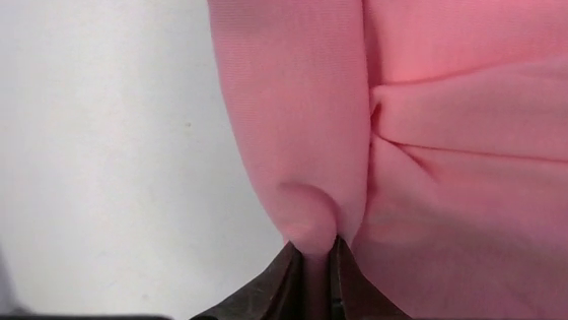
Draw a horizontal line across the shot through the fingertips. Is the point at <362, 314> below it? yes
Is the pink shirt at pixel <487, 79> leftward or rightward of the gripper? right
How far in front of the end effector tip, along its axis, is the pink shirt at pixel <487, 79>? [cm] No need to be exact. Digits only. 1
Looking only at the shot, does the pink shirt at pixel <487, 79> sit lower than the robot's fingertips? no
